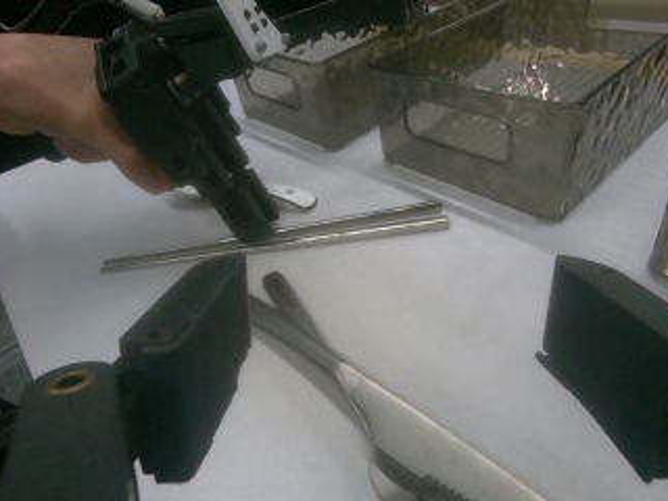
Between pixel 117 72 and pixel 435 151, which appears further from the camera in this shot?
pixel 435 151

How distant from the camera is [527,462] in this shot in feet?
0.569

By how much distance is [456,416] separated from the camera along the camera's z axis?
0.637 feet

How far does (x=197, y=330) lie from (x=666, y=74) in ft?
1.164

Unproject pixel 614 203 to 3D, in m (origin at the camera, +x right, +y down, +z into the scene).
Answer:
(0.176, -0.029, 0.275)

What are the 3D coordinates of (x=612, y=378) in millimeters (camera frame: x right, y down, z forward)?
(50, 23, 79)

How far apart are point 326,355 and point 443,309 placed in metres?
0.066

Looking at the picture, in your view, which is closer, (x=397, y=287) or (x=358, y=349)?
(x=358, y=349)

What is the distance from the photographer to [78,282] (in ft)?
1.053

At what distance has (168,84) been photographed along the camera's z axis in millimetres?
246

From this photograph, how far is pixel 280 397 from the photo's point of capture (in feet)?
0.719

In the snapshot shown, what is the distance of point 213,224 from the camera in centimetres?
34.4

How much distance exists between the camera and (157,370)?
0.066 meters

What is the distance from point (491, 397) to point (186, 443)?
16.1 centimetres

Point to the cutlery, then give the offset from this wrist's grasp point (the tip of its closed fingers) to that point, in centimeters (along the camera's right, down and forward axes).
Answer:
(353, 385), offset (-0.5, 5.7, 10.2)

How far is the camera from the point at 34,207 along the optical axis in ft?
1.371

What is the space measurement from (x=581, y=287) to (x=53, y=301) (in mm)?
326
